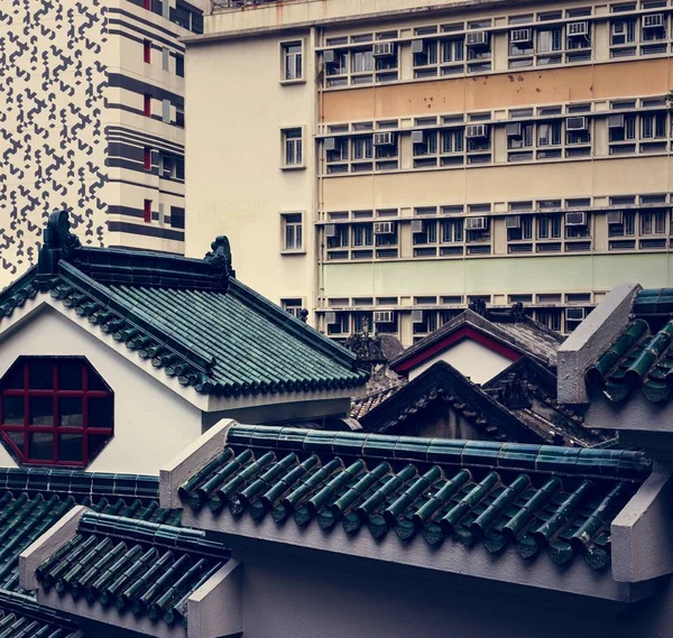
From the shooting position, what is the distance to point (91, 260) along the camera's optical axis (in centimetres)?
1571

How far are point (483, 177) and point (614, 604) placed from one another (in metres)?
37.3

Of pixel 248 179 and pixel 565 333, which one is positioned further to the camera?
pixel 248 179

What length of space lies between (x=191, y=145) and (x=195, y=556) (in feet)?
134

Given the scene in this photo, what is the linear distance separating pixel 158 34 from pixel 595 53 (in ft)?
75.7

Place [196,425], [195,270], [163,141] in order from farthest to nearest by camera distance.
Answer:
1. [163,141]
2. [195,270]
3. [196,425]

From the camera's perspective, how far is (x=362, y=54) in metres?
46.9

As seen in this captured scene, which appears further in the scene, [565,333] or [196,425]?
[565,333]

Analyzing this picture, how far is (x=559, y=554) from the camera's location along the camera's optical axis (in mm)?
7641

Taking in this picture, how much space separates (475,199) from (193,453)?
35.0 metres

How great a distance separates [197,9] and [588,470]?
2175 inches

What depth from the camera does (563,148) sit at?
140 ft

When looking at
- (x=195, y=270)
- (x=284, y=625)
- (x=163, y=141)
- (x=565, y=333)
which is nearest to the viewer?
(x=284, y=625)

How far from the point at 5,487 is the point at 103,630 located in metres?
4.24

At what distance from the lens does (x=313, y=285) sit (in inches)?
1864

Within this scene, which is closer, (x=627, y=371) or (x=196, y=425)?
(x=627, y=371)

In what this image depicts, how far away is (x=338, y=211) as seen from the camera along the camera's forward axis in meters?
47.1

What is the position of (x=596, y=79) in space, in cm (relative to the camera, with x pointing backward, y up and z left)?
(-4225, 896, -969)

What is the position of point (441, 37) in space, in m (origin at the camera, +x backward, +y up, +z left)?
(-44.72, 11.12, -4.14)

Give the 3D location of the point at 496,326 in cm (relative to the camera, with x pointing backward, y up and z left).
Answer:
(-2817, -20, -398)

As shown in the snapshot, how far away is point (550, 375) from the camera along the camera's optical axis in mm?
23984

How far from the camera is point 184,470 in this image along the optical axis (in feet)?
33.8

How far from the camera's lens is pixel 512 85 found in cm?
4372
